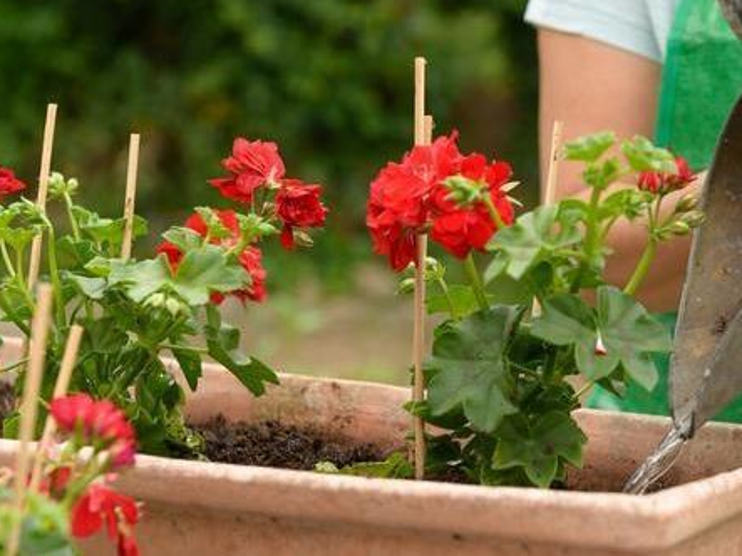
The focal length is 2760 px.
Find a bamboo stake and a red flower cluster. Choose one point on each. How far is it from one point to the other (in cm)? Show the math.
Bamboo stake: at (419, 285), depth: about 162.5 cm
Red flower cluster: at (431, 201), depth: about 156.6 cm
Difference in the image plane: about 4.9 cm
Depth difference = 162.5 - 156.6 = 5.9 cm
Straight-line distance = sqrt(difference in the image plane^2 + depth difference^2) = sqrt(4.9^2 + 5.9^2) = 7.7 cm
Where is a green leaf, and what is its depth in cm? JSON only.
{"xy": [608, 330], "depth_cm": 156.1}
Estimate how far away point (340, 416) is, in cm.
179.6
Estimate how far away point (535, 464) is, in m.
1.579
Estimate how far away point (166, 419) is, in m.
1.695
